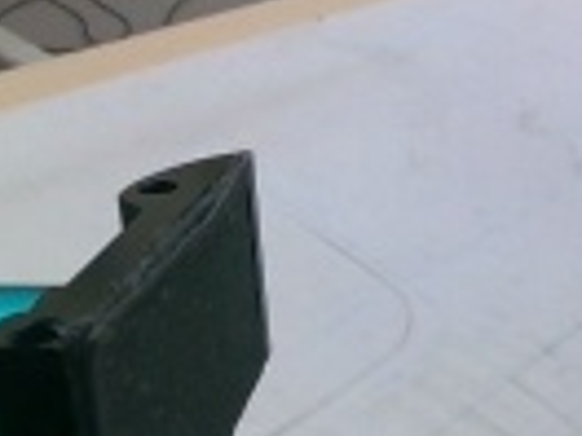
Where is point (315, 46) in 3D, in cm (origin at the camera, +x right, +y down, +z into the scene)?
(1.5, -9.2, 51.7)

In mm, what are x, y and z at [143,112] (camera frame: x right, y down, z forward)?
(-63, -48, 457)

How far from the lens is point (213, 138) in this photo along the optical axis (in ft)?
1.433

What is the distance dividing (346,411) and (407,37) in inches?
10.99

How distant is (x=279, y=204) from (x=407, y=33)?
0.603 feet

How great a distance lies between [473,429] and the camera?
291 millimetres

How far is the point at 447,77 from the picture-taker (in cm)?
48.9

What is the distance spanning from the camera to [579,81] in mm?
484

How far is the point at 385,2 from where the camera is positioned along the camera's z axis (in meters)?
0.570

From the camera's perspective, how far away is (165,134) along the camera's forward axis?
440 mm

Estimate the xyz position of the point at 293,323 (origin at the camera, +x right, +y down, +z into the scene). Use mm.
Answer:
(3, 36, 336)

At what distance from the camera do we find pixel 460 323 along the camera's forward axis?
33.1 centimetres

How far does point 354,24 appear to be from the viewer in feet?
1.771

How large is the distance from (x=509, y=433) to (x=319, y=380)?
0.206 feet

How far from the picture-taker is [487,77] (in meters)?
0.486
